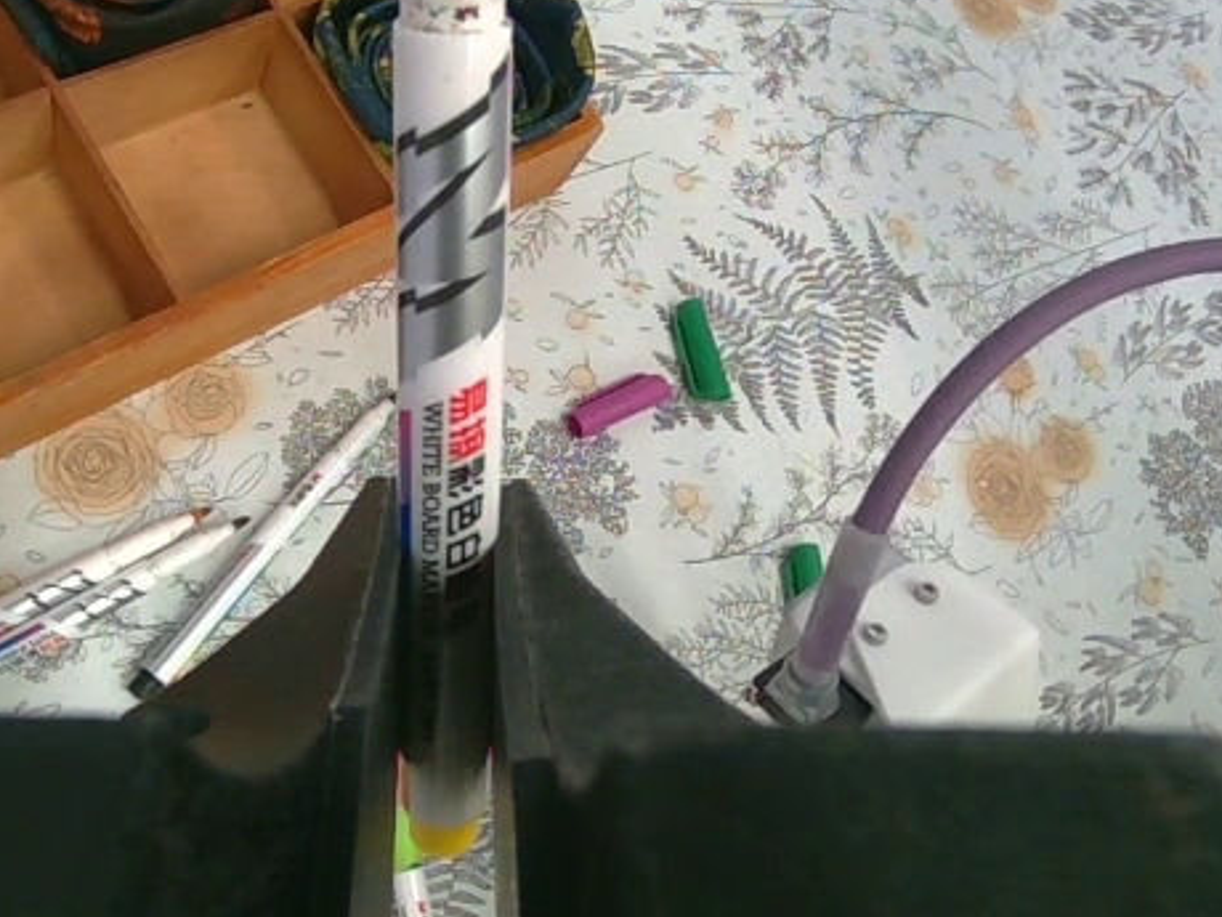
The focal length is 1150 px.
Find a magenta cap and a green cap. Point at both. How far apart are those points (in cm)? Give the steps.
Magenta cap: pixel (620, 402), depth ≈ 43.1 cm
Green cap: pixel (699, 349), depth ≈ 45.1 cm
Difference across the image ≈ 4.0 cm
Depth difference = 45.1 − 43.1 = 2.0 cm
Distance = √(difference across the image² + depth difference²) = √(4.0² + 2.0²) = 4.5 cm
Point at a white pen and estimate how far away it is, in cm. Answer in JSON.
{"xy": [450, 104], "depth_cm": 9.3}
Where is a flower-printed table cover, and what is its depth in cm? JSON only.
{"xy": [1066, 25], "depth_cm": 61.0}
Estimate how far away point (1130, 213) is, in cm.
57.1
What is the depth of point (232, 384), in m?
0.398
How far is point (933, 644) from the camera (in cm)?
26.8
